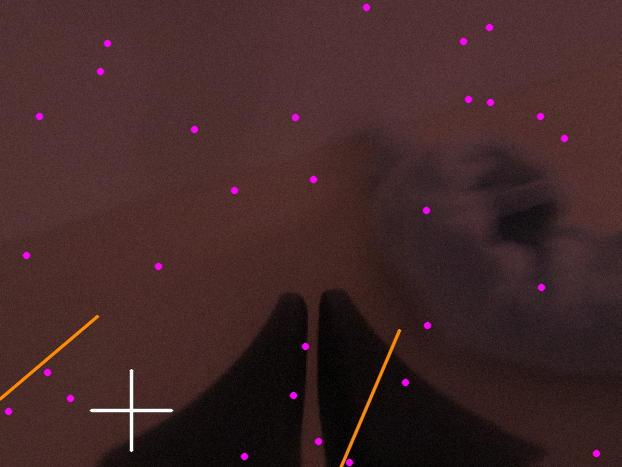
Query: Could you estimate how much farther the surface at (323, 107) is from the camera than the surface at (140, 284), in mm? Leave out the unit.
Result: 118
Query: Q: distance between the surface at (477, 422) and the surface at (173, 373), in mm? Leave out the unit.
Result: 337
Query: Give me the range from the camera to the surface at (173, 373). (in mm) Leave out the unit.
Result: 370
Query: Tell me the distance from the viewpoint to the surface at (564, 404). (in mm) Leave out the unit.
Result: 373
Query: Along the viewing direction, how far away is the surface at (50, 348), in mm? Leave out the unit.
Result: 378
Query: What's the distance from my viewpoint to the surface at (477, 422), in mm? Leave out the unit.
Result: 64
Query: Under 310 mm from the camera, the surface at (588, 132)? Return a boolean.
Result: false
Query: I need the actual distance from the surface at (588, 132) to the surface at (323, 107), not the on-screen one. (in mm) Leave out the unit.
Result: 347
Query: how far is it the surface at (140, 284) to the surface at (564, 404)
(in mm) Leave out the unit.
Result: 339
